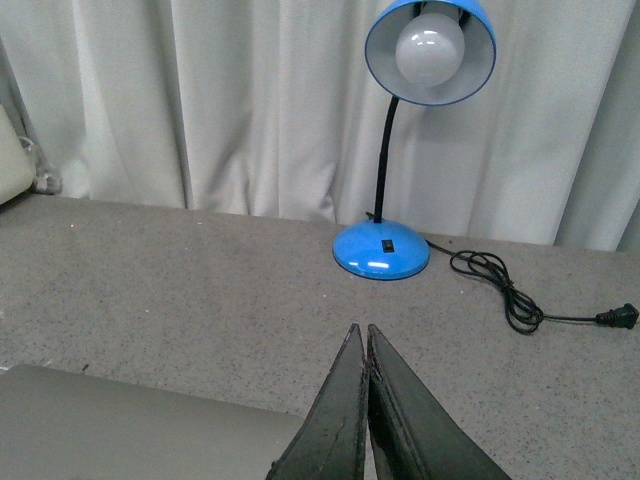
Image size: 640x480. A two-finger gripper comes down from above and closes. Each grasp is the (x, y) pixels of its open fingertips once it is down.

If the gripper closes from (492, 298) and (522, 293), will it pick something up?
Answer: Yes

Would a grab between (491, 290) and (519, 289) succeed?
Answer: Yes

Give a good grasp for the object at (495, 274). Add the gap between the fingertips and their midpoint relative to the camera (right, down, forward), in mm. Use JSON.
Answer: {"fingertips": [[485, 303], [535, 295]], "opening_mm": 71, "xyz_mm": [238, 68, 494]}

